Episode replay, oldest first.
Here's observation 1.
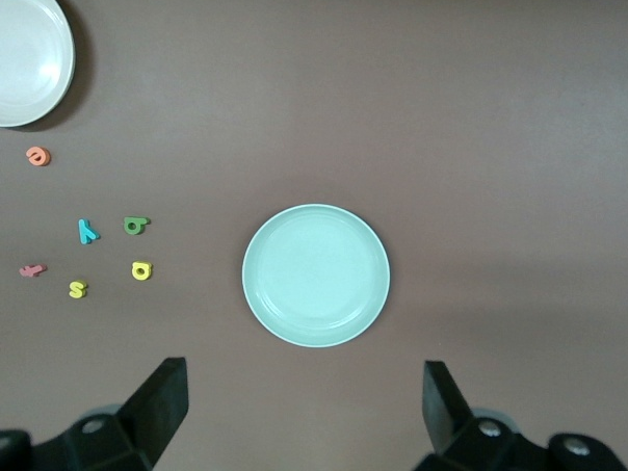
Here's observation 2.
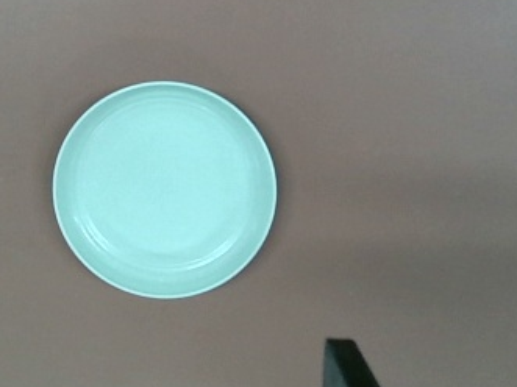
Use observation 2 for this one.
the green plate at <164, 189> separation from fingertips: 0.391 meters
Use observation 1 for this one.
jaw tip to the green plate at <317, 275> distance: 0.397 meters
